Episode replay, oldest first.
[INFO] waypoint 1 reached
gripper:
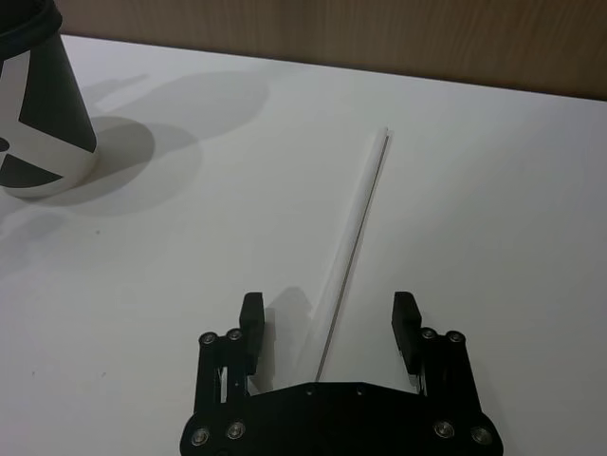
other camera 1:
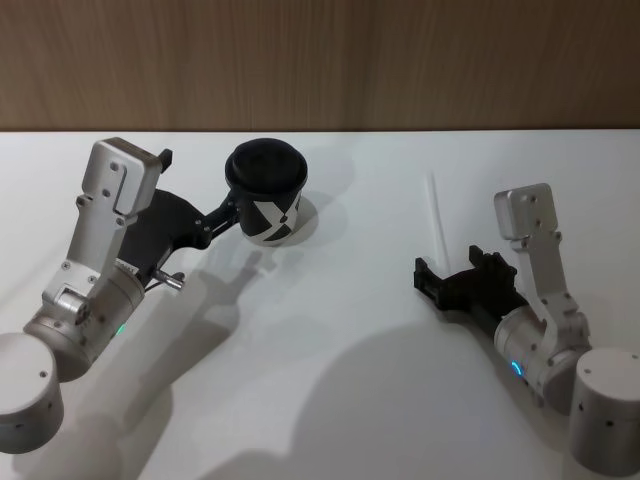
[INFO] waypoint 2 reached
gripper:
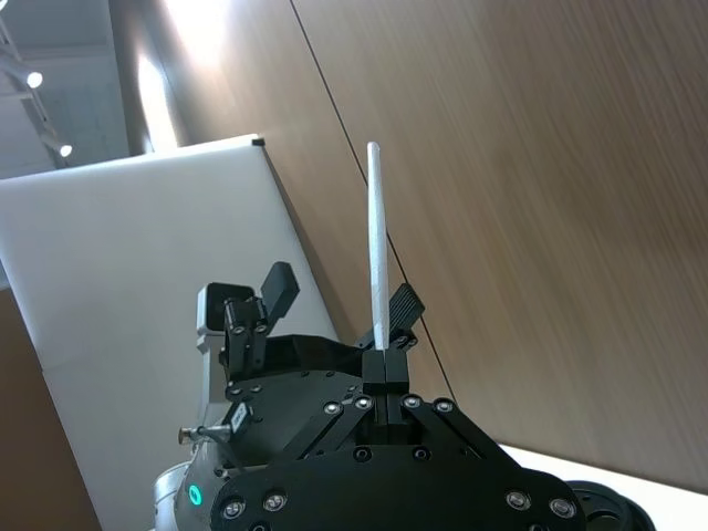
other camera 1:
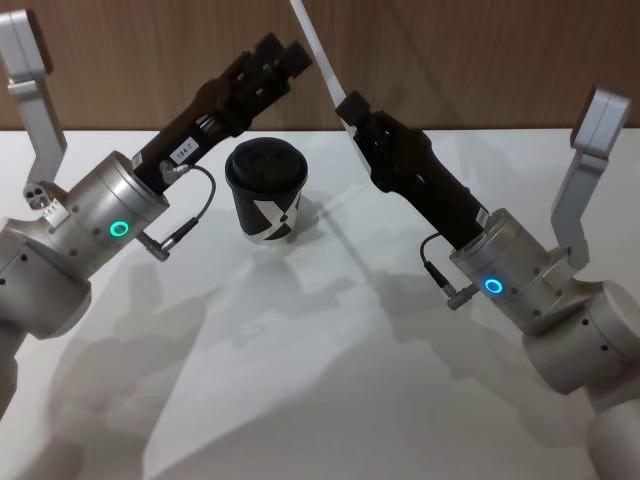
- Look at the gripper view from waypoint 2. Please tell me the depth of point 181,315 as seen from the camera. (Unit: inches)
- 30.3 inches
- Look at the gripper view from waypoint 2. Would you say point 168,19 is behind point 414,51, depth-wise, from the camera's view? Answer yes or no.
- yes
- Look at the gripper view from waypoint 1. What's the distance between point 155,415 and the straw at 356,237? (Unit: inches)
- 5.1 inches
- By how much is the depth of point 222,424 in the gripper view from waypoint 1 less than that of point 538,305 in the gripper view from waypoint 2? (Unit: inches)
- 13.4 inches
